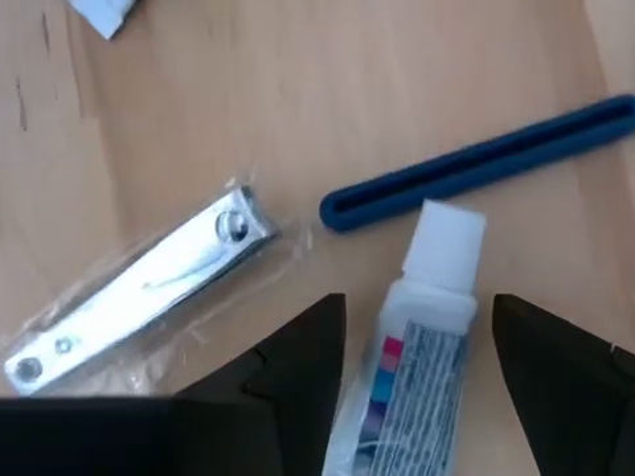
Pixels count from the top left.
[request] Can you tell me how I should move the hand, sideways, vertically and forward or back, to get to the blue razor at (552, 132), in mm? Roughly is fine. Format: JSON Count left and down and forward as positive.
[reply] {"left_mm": -33, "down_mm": -44, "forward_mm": 16}
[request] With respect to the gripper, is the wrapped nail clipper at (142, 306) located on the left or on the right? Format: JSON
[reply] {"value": "left"}
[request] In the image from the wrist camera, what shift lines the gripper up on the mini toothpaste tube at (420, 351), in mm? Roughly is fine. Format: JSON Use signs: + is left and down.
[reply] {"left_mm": 2, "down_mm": 1}
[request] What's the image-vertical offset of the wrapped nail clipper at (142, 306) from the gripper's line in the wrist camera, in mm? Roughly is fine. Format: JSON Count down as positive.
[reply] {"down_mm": -5}
